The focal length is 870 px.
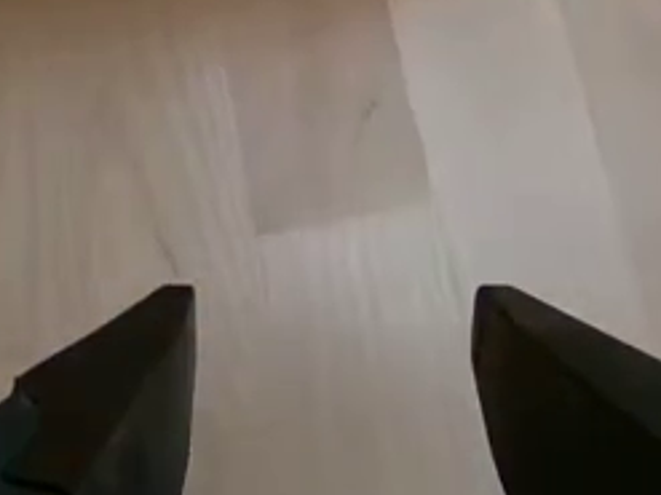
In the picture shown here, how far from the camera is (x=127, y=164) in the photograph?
0.223 meters

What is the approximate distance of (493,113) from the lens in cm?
23.0

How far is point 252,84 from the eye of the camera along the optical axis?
0.745 ft

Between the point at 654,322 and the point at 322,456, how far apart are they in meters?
0.090

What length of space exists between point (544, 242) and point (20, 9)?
15.3cm

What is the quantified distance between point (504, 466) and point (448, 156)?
0.137 meters

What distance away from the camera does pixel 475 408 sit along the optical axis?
0.221 meters

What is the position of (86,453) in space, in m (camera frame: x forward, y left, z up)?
(0.063, 0.018, -0.015)

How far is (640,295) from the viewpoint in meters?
0.227

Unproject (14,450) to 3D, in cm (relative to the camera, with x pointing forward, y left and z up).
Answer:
(6.3, 2.3, -1.5)

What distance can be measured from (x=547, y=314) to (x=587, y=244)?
136 millimetres

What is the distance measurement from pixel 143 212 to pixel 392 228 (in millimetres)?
64

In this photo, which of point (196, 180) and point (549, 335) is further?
point (196, 180)

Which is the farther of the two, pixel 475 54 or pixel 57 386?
pixel 475 54

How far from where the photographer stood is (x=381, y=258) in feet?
0.735

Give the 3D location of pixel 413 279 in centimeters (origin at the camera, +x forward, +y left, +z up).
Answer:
(22.4, -2.0, -0.8)

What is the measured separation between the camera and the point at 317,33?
0.754 ft

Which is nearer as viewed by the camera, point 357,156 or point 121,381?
point 121,381

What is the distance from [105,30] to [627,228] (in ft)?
0.482

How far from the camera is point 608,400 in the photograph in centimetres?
7.7

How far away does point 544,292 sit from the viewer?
225 mm
